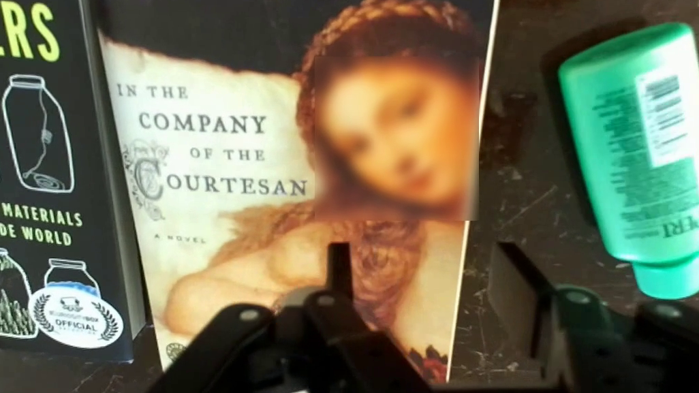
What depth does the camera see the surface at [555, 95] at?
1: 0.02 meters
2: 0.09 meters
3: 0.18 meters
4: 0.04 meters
3
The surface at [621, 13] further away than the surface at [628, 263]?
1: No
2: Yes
1
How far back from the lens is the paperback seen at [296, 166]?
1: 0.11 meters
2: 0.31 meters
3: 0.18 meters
3
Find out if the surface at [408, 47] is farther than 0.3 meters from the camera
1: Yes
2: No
2
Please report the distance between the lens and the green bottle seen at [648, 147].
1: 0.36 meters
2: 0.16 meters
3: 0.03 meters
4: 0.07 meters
2
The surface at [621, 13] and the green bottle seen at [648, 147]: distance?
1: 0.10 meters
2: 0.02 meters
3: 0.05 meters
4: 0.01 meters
3
